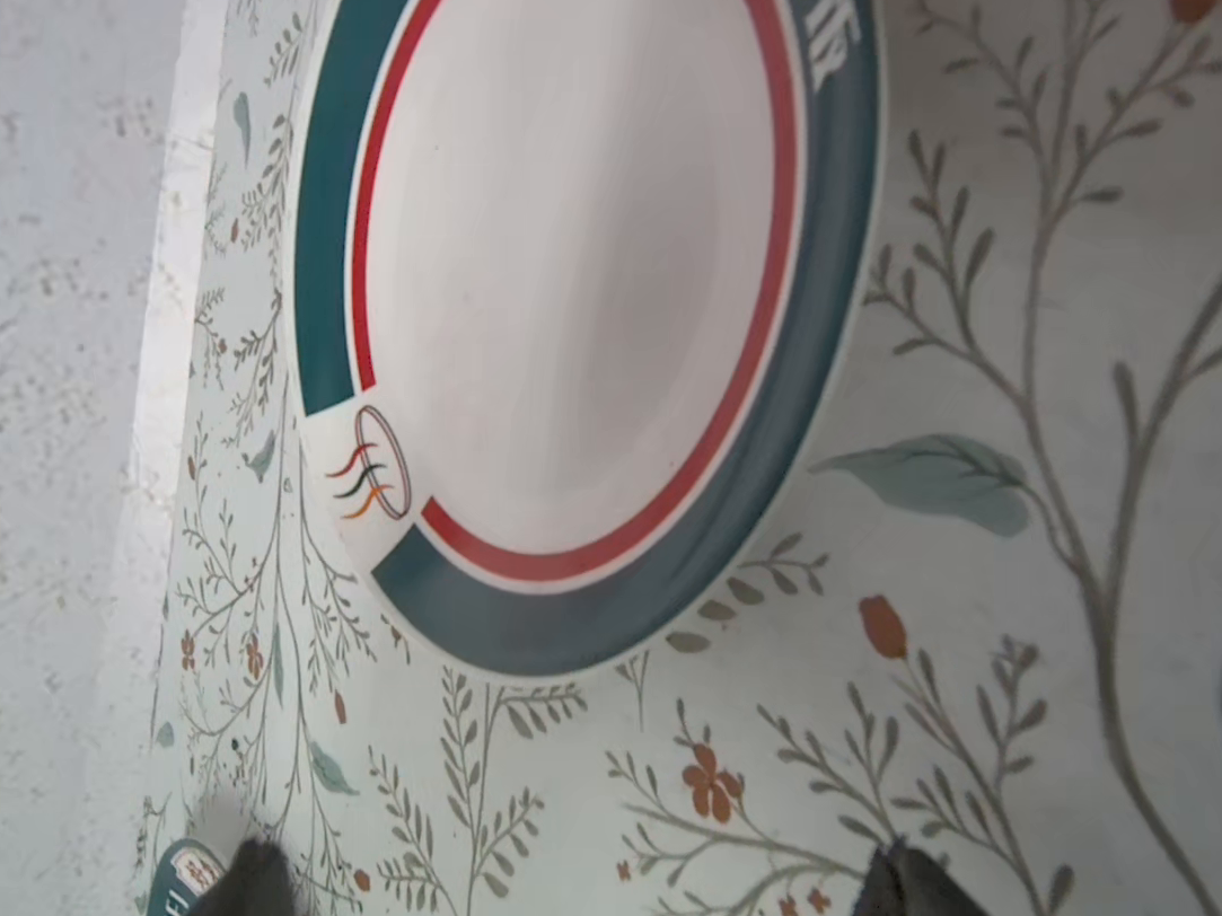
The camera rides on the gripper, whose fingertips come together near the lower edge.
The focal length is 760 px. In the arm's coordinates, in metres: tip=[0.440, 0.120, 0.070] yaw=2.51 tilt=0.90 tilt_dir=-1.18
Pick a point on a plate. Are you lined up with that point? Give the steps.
Plate: pixel (586, 161)
Spot straight below the gripper: (818, 771)
Error right in the picture: about -0.061 m
Error up in the picture: about 0.111 m
Picture right, in the arm's axes = (cos(yaw), sin(yaw)) = (cos(2.51), sin(2.51)) = (-0.807, 0.590)
Picture up, in the arm's axes = (-sin(yaw), cos(yaw)) = (-0.590, -0.807)
Move = error right * picture right + error up * picture up = -0.061 * (-0.807, 0.590) + 0.111 * (-0.590, -0.807) = (-0.016, -0.126) m
Goal = tip + move = (0.440, 0.120) + (-0.016, -0.126) = (0.424, -0.006) m
Length of the move = sqrt((-0.016)^2 + (-0.126)^2) = 0.127 m
Lined up (within 0.02 m)? 0.127 >= 0.02, so no
